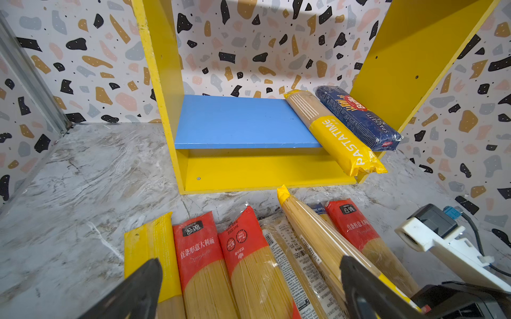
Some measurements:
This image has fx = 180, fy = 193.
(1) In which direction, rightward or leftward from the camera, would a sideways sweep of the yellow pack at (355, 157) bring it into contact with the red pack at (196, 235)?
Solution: leftward
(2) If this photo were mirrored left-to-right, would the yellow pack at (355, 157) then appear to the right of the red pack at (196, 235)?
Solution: no
